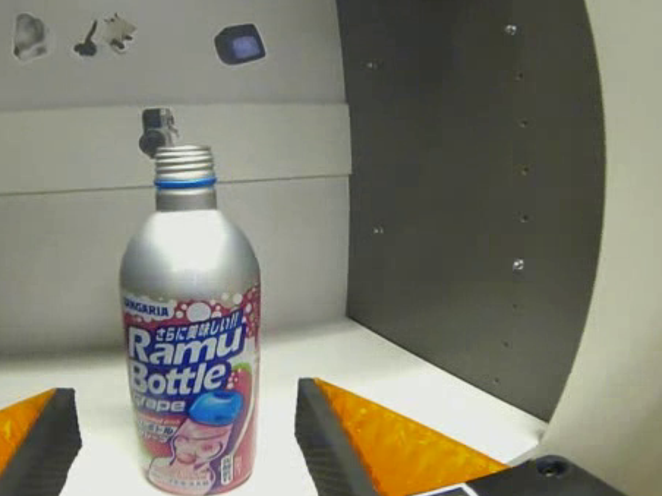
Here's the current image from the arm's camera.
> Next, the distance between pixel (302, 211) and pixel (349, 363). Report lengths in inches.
My estimate is 6.9 inches.
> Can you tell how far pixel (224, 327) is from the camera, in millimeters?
Depth: 192 millimeters.
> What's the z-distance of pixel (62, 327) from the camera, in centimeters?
It's 37.0 centimeters away.
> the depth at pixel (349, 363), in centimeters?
Close to 39.7 centimeters.
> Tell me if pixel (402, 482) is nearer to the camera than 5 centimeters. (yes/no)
no
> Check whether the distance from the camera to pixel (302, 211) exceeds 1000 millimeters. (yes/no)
no
